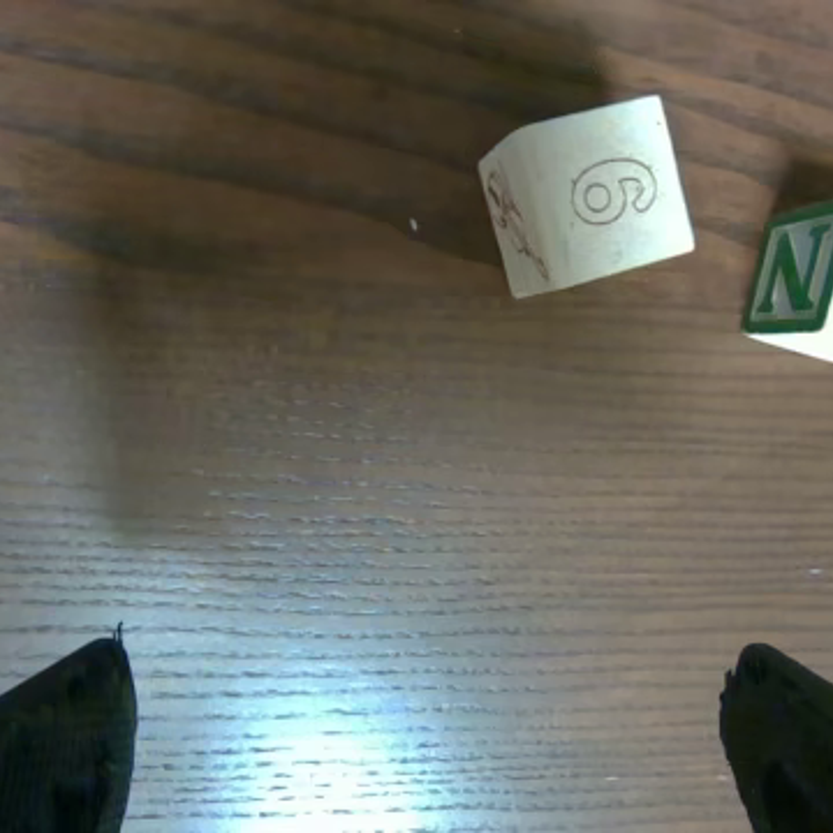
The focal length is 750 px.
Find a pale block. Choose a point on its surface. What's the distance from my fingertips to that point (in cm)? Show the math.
Where the fingertips would meet: at (424, 684), depth ~ 9.5 cm
Pale block: at (588, 207), depth ~ 14.0 cm
Ahead = object depth - fingertip depth = 14.0 - 9.5 = 4.5 cm
Right of the fingertips ~ 3.0 cm
Down from the fingertips ~ -7.3 cm
Straight-line distance = sqrt(ahead**2 + right**2 + down**2) = sqrt(4.5**2 + 3.0**2 + (-7.3)**2) = 9.1 cm
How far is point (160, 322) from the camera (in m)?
0.15
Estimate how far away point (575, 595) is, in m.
0.18
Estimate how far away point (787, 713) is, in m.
0.08
